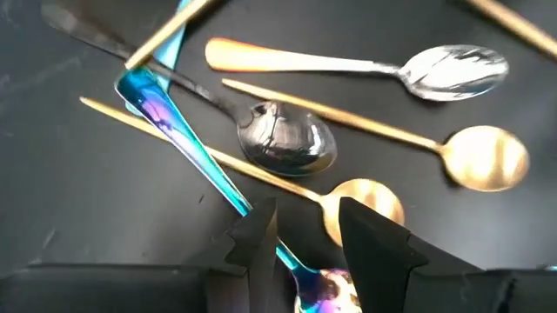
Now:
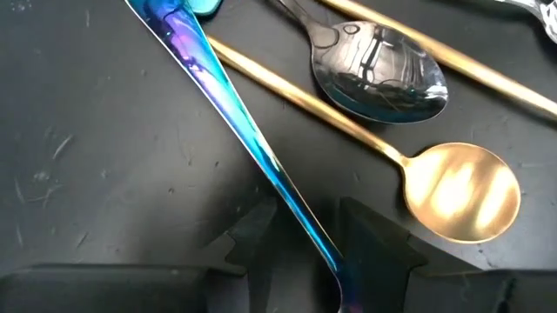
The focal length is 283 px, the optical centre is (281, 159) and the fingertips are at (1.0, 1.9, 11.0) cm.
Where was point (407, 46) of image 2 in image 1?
[297, 119]
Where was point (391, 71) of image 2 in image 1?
[287, 139]
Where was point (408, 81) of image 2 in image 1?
[299, 144]
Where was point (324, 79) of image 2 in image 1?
[249, 151]
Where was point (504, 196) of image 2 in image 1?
[391, 211]
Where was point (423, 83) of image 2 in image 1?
[308, 144]
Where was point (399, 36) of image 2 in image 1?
[289, 112]
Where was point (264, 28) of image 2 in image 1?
[200, 117]
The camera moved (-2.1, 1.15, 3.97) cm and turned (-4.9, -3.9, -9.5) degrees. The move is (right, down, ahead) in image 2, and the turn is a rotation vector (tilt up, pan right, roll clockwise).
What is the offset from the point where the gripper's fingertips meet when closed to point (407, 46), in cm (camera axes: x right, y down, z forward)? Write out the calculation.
Same point in image 1: (297, 119)
Lens distortion: small
With the camera's turn undone = (297, 119) rotated by (4.9, 3.9, 9.5) degrees = (325, 99)
Disparity in x = 325 - 407 = -82 px
Pixels from centre = 325 - 281 = 44 px
Depth = (focal length · move right - pixels from centre · move ahead) / disparity = (283 · (-2.1) - 44 · 3.97) / (-82) = (-594.3 - 174.68) / (-82) = -768.98 / (-82) = 9.4 cm
Right of the camera = (x - centre x) · depth / focal length = (407 - 281) · 9.4 / 283 = 4.2 cm
Down from the camera = (y - centre y) · depth / focal length = (46 - 159) · 9.4 / 283 = -3.8 cm
From the fingertips = (right, down, depth) - fingertips = (4.2, -3.8, 9.4) - (1.0, 1.9, 11.0) = (3.2, -5.7, -1.6) cm
Between the fingers? no
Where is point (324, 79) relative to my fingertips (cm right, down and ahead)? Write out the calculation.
Same point in image 1: (249, 151)
Lens distortion: small
With the camera's turn undone = (249, 151) rotated by (4.9, 3.9, 9.5) degrees = (272, 123)
Disparity in x = 272 - 324 = -52 px
Pixels from centre = 272 - 281 = -9 px
Depth = (focal length · move right - pixels from centre · move ahead) / disparity = (283 · (-2.1) - (-9) · 3.97) / (-52) = (-594.3 - (-35.73)) / (-52) = -558.57 / (-52) = 10.7 cm
Right of the camera = (x - centre x) · depth / focal length = (324 - 281) · 10.7 / 283 = 1.6 cm
Down from the camera = (y - centre y) · depth / focal length = (79 - 159) · 10.7 / 283 = -3.0 cm
From the fingertips = (right, down, depth) - fingertips = (1.6, -3.0, 10.7) - (1.0, 1.9, 11.0) = (0.6, -4.9, -0.3) cm
Between the fingers? no
